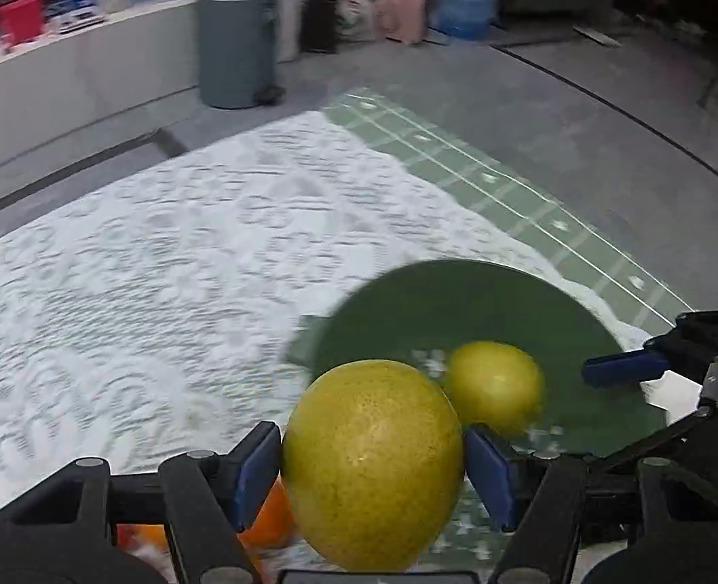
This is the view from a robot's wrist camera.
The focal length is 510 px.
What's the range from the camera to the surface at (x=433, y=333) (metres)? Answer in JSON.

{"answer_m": 0.350}

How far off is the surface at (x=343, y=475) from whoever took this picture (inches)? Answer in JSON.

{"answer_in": 5.0}

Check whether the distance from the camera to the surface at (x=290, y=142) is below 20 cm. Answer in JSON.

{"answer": false}

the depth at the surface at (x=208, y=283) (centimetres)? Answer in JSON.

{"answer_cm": 40.1}

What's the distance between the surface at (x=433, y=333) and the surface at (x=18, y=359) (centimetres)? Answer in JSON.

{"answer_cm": 31.9}

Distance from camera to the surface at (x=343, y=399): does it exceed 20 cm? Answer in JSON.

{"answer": false}

